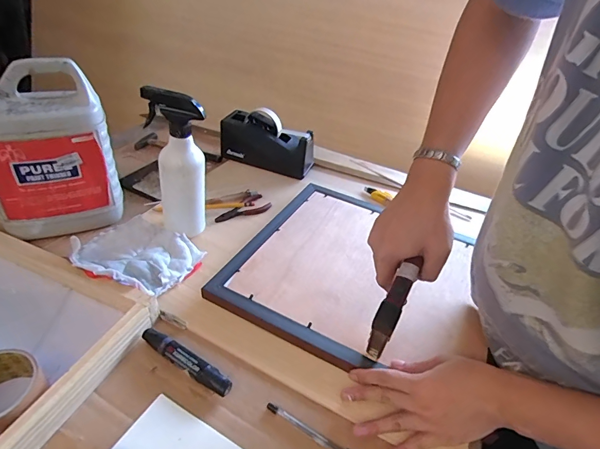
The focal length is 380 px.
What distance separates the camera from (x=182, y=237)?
0.61 meters

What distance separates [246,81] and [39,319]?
1.29 metres

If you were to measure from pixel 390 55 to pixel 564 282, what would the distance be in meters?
1.42

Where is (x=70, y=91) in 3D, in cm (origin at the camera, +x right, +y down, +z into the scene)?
(-35.6, -20.7, 58.4)

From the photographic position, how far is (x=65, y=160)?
55.2cm

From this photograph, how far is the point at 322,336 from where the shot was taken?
0.49 meters

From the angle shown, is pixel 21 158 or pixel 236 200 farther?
pixel 236 200

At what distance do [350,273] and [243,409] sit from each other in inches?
9.57

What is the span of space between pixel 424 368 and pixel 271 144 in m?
0.55

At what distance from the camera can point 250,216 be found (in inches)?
27.41

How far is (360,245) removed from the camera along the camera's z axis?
2.046 ft

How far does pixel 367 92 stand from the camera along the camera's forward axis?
1.51m

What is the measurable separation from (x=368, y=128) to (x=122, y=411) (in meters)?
1.29

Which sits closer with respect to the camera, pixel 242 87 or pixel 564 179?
pixel 564 179

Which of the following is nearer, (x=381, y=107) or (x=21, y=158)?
(x=21, y=158)

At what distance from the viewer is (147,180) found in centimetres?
76.0

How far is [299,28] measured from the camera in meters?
1.52

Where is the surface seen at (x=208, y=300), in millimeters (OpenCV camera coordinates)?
(-130, 108, 533)

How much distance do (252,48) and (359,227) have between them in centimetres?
116.5

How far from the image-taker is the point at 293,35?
1530 mm

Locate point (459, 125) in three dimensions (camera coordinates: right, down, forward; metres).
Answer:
(0.167, -0.104, 0.392)

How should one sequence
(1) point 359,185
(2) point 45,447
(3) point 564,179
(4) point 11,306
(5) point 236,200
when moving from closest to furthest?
(3) point 564,179 < (2) point 45,447 < (4) point 11,306 < (5) point 236,200 < (1) point 359,185

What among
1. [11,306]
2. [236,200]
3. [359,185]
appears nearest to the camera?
[11,306]
